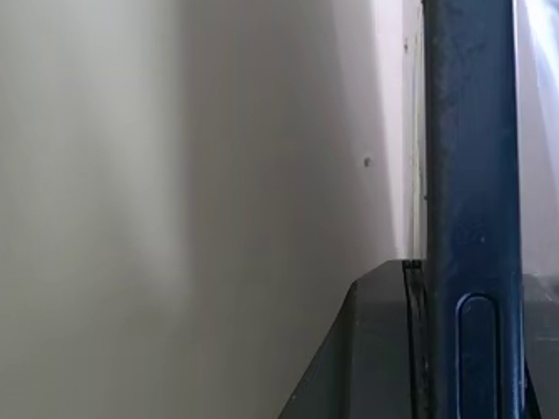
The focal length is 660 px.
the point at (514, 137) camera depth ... 6.4 centimetres.
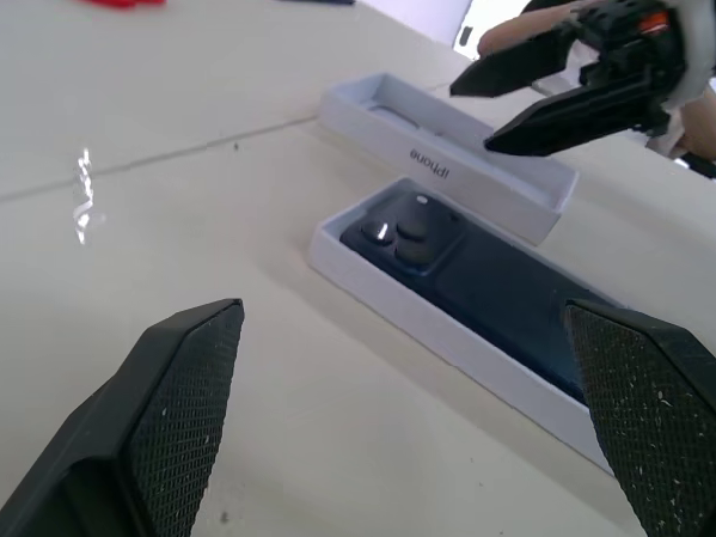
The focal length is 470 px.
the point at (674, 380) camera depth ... 6.6 centimetres.
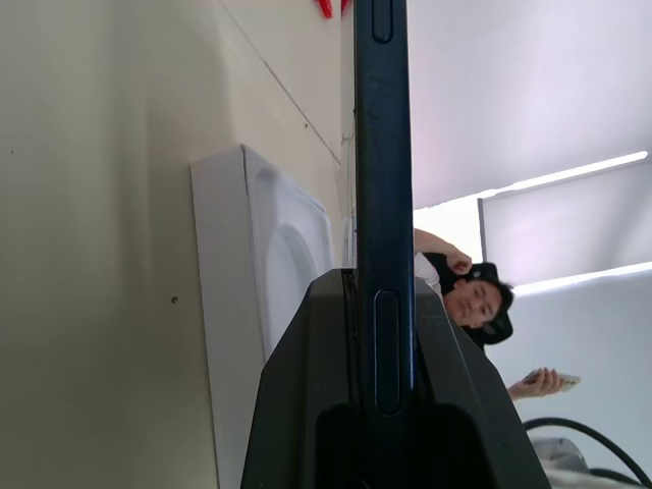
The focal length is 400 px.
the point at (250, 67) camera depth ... 23.4 centimetres.
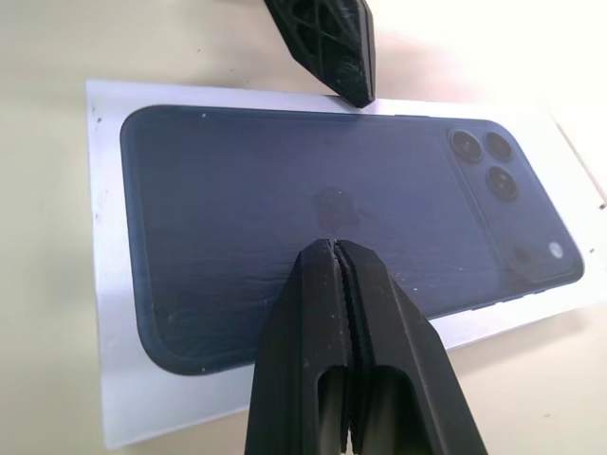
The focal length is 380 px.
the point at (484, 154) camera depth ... 15.0 centimetres.
